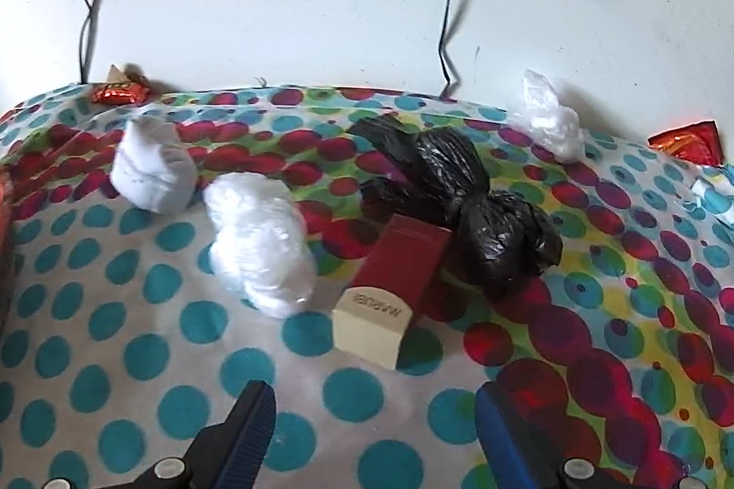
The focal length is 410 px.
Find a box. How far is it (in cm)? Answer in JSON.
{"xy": [374, 312], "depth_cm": 15.4}
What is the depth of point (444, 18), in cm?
27.4
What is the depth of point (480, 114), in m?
0.31
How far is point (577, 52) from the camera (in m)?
0.27
